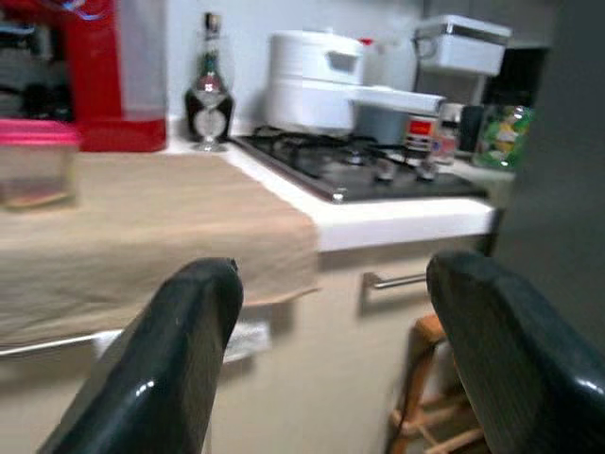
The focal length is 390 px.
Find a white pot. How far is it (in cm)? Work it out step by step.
Location: (307, 90)
Edge pixels: (351, 129), (360, 43)
Apparent size = sqrt((360 - 351)^2 + (129 - 43)^2) = 86 px
Physical size: about 15.6 cm
Distance from the camera = focal length * physical size / apparent size = 390 * 15.6 / 86 = 70.7 cm
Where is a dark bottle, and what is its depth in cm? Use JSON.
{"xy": [194, 106], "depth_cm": 74.3}
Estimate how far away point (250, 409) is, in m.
0.483
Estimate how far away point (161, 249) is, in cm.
32.4
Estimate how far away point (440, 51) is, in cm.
95.2
